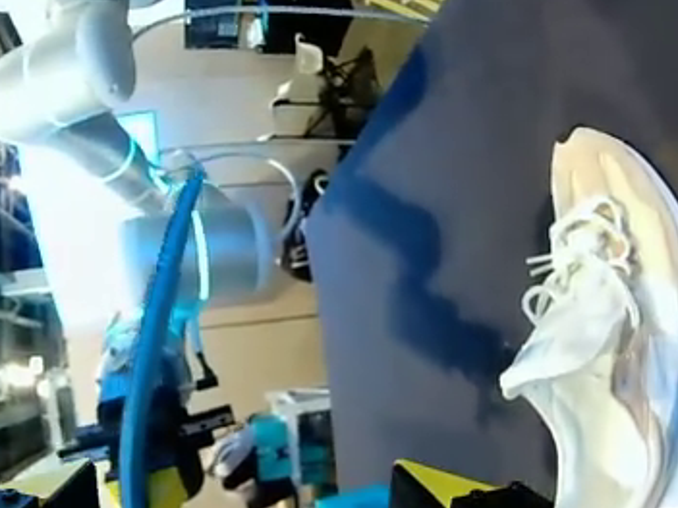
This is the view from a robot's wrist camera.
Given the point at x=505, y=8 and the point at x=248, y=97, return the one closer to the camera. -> the point at x=505, y=8
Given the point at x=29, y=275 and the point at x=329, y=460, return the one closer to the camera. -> the point at x=329, y=460
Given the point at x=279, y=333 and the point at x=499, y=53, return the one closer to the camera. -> the point at x=499, y=53
